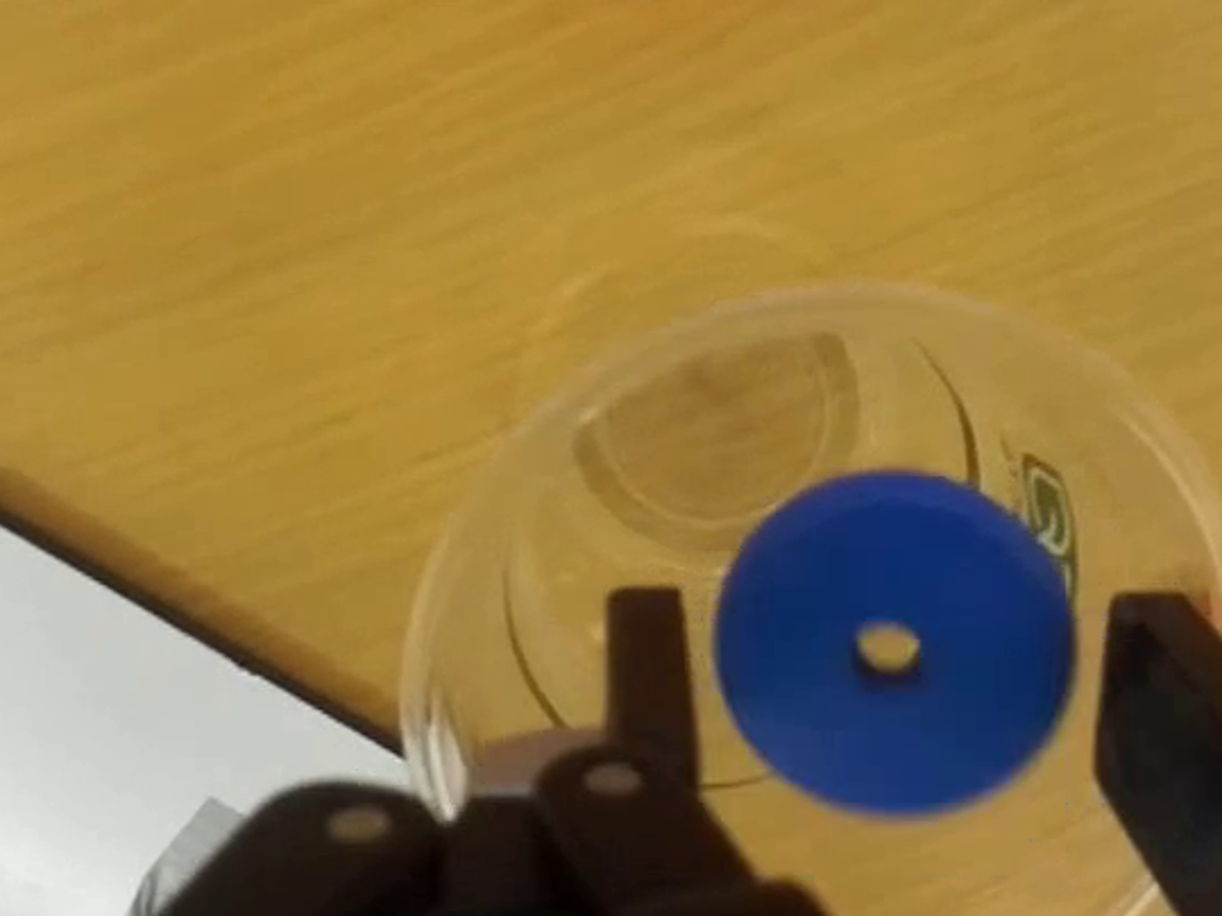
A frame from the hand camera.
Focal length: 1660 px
Operator: Jaw opening for the blue disc?
Robot: Something like 1.4 inches.
